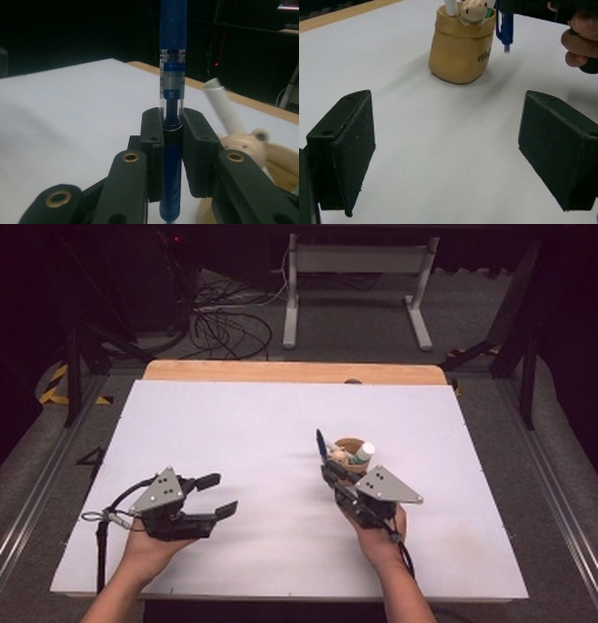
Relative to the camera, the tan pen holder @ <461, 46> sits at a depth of 0.295 m.
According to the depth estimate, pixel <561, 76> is 0.362 m from the camera.
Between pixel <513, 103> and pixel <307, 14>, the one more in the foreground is pixel <513, 103>.
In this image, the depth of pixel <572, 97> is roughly 0.323 m.
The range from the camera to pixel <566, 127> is 0.083 m.
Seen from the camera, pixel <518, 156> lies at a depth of 0.237 m.
